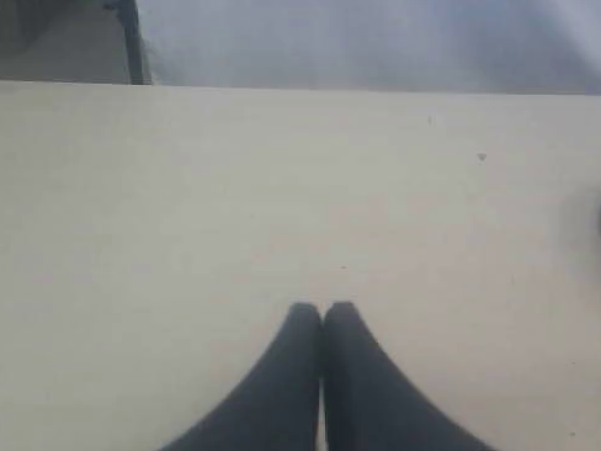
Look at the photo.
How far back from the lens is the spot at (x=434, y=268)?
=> About 43.8cm.
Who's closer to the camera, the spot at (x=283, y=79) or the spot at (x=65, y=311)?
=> The spot at (x=65, y=311).
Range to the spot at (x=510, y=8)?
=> About 103.2cm.
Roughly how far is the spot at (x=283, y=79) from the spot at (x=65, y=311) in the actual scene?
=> About 69.0cm.
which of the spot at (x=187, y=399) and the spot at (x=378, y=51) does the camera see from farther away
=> The spot at (x=378, y=51).
